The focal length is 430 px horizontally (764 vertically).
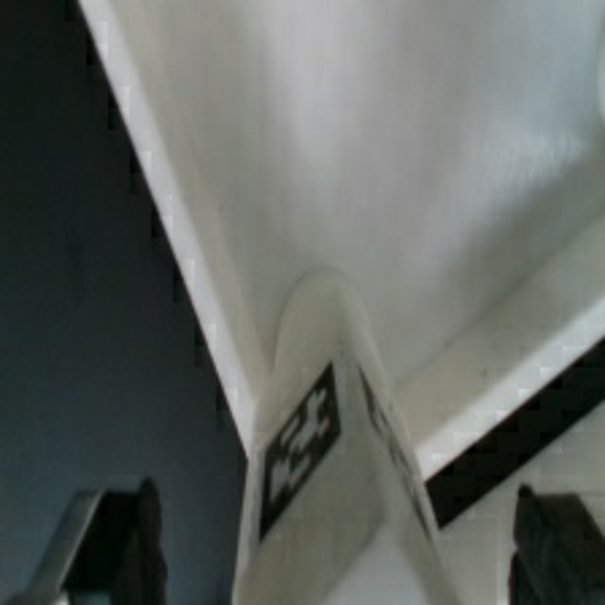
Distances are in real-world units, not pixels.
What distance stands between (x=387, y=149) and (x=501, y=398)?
0.179ft

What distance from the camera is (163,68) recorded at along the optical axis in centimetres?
13.2

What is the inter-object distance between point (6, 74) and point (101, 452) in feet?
0.25

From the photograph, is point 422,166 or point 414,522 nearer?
point 414,522

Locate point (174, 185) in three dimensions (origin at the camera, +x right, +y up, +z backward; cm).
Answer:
(-3.5, 1.7, -11.2)

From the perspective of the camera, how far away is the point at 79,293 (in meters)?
0.15

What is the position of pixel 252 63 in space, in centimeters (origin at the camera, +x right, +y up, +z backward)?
(-1.7, 4.1, -13.3)

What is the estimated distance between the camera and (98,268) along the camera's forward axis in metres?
0.14

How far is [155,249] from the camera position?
145 millimetres

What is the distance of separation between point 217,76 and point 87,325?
67 millimetres

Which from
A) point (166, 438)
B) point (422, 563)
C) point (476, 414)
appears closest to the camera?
point (422, 563)

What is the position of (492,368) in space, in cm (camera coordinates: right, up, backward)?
(5.6, -1.2, -12.8)

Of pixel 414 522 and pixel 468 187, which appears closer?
pixel 414 522

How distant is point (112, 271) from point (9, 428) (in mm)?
53

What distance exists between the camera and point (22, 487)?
158mm

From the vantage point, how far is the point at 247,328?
144 millimetres

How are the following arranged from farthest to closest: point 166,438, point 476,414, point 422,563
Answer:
point 166,438, point 476,414, point 422,563

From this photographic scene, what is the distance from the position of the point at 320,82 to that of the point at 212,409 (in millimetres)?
75

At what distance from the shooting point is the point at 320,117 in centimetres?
13.6

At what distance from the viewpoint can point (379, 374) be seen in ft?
0.38

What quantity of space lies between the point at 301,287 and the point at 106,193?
66 mm

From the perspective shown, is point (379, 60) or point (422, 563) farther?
point (379, 60)

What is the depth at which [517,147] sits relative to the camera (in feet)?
0.46
